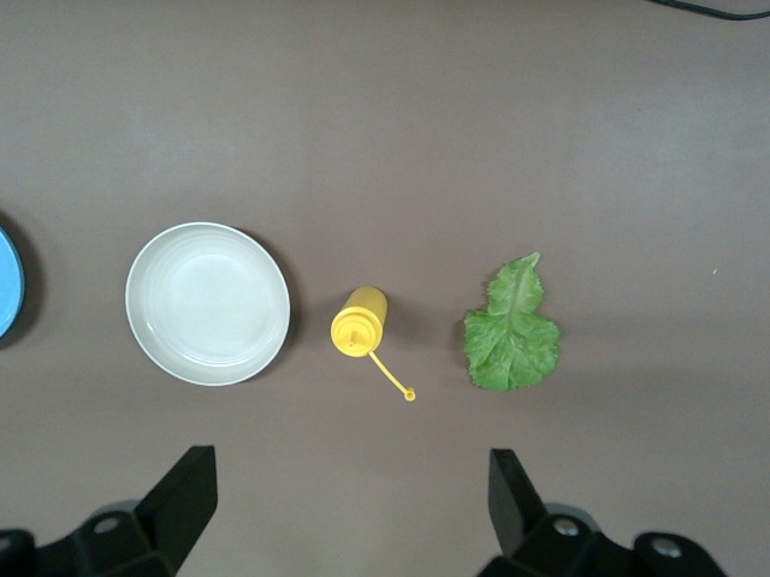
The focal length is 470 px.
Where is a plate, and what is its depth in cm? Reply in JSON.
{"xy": [207, 293], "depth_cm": 56.7}
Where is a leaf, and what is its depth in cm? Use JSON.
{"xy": [511, 349], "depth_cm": 54.6}
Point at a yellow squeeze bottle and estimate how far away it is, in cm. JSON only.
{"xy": [359, 323], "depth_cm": 41.6}
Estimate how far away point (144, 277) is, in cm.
55.4
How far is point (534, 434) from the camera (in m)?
0.585
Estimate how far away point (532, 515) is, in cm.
11.3
